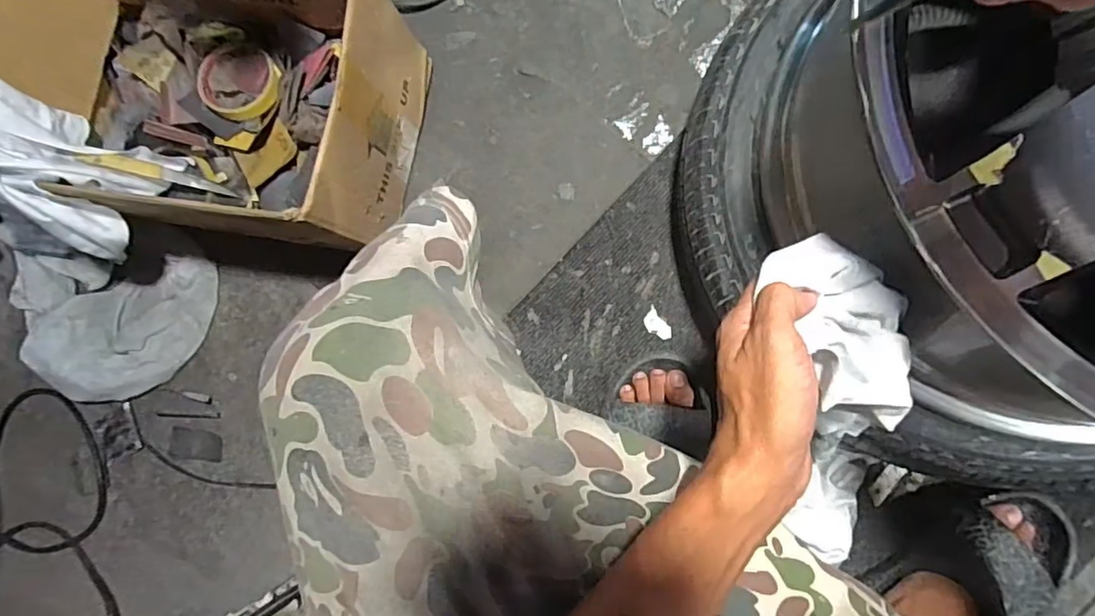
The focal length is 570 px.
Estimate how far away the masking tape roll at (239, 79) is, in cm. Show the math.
Endpoints: (196, 83), (281, 83)
Actual size ≈ 9.2 cm
Size in pixels = 281 - 196 = 85 px
Distance = focal length * actual size / size in pixels = 570 * 9.2 / 85 = 61.7 cm
